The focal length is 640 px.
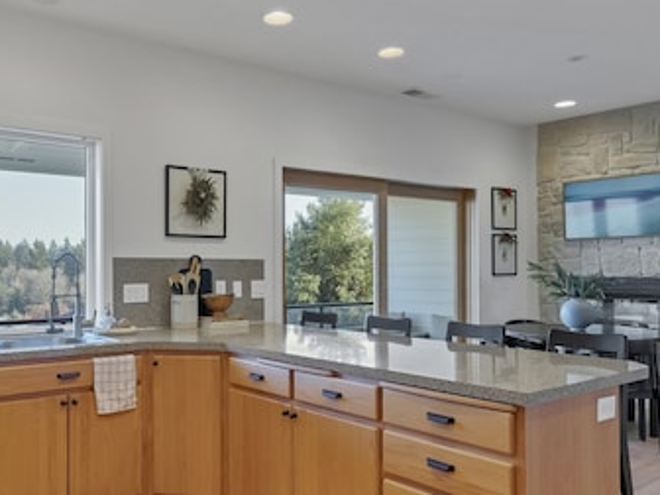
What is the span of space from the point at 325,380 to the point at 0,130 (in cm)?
229

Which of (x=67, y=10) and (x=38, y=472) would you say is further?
(x=67, y=10)

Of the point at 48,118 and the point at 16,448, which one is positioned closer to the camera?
the point at 16,448

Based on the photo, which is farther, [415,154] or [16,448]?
[415,154]

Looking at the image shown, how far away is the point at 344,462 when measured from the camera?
8.40 feet

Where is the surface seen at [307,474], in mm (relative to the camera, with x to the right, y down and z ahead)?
(-105, 986, 2740)

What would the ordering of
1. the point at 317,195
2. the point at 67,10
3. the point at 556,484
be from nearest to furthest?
1. the point at 556,484
2. the point at 67,10
3. the point at 317,195

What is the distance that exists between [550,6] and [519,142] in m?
3.08

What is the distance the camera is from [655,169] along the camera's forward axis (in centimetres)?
589

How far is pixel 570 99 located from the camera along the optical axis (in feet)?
18.7

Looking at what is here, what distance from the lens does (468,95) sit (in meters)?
5.47

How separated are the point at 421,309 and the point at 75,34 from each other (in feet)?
12.3

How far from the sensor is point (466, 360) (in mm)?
2633

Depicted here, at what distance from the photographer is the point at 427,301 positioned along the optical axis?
6012 millimetres

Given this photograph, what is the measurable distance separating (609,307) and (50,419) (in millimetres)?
4839

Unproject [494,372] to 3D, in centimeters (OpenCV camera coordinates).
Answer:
(57, 45, 234)

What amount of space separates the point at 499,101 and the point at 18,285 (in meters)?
4.17

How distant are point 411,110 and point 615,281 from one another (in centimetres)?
245

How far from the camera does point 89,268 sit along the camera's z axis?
371cm

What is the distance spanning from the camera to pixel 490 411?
2070mm

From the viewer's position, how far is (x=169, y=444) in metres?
3.22

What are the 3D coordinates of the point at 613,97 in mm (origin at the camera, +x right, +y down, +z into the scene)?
(2344, -1250, 5689)

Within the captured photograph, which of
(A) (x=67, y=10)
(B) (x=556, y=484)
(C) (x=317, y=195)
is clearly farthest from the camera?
(C) (x=317, y=195)
